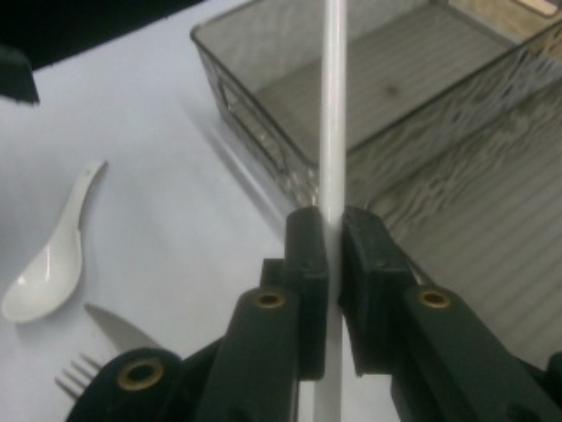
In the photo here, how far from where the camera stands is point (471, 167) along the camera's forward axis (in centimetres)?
22.8

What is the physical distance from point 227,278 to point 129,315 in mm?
65

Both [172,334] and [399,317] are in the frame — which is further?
[172,334]

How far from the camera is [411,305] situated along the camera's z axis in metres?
0.066

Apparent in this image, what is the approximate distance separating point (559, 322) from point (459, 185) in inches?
3.81

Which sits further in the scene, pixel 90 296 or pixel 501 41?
pixel 501 41

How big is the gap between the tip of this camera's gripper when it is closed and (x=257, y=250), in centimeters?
15.0

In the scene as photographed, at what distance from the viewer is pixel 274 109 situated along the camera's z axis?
1.051 feet

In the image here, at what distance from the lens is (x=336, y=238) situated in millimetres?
82

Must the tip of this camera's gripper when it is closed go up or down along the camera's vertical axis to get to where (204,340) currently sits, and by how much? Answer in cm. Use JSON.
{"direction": "down", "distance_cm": 7.1}

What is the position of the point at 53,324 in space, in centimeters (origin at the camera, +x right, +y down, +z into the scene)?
(-14.4, 7.2, 24.7)

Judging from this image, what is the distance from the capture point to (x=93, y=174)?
30.3 centimetres

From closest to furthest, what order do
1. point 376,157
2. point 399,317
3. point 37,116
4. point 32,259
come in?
point 399,317 → point 376,157 → point 32,259 → point 37,116

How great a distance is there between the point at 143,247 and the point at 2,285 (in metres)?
0.097

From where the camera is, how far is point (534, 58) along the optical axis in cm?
24.4

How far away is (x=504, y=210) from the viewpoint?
25.0 cm

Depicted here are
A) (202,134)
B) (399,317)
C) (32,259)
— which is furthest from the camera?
(202,134)

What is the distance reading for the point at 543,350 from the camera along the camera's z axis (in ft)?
0.672

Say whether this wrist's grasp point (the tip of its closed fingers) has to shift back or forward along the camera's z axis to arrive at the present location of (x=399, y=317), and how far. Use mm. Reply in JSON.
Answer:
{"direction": "back", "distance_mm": 42}

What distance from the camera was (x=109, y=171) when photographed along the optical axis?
0.307 metres

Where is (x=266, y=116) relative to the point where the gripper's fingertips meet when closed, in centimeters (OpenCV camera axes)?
(-2.1, -5.9, 10.2)

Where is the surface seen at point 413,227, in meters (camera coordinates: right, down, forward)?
(0.088, 0.011, 0.248)

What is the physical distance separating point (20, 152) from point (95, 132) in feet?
0.210

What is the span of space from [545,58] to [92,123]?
358 mm

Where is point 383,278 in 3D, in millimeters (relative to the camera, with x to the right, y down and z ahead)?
(19, 13, 71)

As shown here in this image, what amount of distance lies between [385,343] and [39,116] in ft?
1.244

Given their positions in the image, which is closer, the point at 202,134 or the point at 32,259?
the point at 32,259
